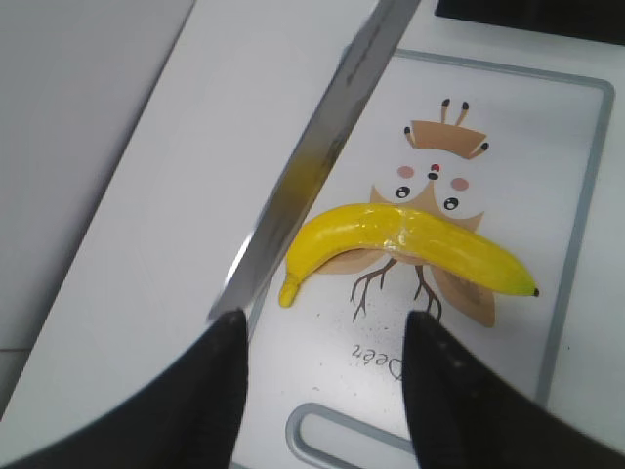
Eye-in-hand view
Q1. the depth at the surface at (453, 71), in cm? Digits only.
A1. 41.2

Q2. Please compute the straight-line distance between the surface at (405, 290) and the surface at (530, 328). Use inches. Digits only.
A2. 3.6

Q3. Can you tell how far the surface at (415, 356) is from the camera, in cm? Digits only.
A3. 10.7

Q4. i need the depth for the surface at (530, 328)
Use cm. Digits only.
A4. 34.5

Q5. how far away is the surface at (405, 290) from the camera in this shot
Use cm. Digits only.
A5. 37.1

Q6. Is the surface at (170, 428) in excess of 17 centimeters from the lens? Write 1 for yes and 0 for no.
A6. 0

